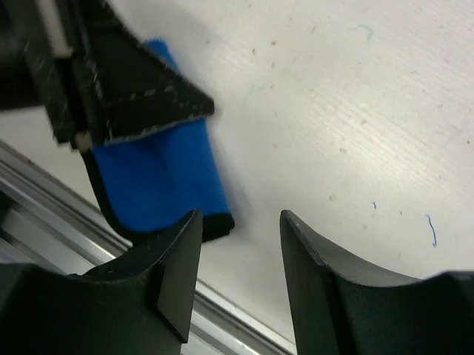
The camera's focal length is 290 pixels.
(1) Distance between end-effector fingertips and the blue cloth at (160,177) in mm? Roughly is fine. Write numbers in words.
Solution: Eighty-five millimetres
